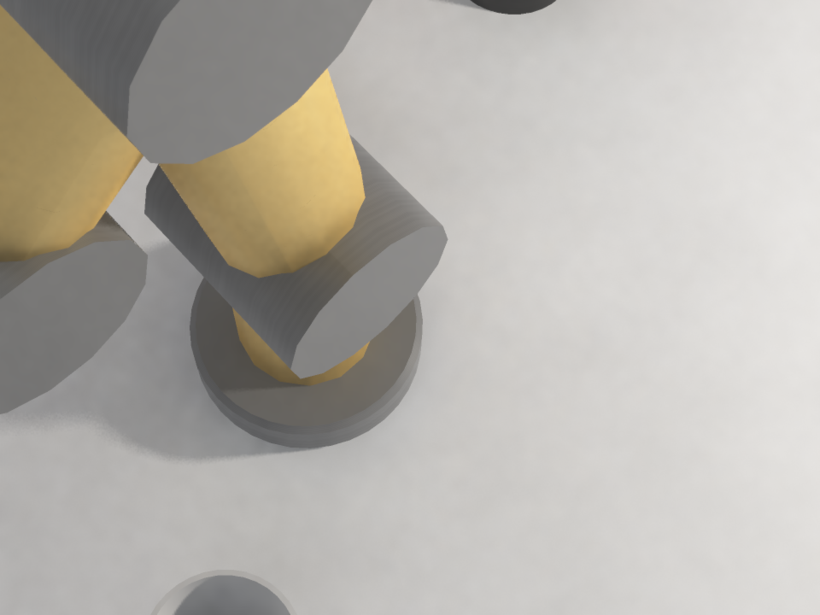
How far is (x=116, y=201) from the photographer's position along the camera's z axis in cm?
95.3

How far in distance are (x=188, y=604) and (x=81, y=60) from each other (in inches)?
16.44

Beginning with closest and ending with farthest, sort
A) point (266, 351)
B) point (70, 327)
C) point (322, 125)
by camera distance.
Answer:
point (322, 125) → point (70, 327) → point (266, 351)

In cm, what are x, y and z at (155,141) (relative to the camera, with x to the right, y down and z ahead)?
(-8.1, -5.3, 46.4)

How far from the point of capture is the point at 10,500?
2.872ft

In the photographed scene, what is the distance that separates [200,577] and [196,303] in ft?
0.624

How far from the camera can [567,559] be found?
87.1cm

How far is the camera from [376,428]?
0.899m

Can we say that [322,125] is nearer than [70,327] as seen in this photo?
Yes

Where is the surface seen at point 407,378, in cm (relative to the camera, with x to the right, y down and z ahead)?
(-0.2, 4.3, 87.8)

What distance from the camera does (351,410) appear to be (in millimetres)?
866

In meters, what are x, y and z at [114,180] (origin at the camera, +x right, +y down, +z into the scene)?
(-0.112, -0.048, 0.553)

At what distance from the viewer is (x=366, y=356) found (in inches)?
34.61

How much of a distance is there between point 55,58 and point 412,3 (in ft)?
1.927

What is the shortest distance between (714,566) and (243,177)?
0.431 metres

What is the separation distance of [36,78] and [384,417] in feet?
1.448

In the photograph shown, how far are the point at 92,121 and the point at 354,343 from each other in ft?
0.976

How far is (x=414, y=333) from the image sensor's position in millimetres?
886

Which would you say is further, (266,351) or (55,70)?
(266,351)

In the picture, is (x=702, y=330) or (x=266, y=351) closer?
(x=266, y=351)

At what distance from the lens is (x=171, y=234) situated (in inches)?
29.66

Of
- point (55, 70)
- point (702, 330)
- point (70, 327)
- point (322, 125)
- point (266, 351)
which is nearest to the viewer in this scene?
point (55, 70)

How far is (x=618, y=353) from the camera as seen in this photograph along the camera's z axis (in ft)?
3.024
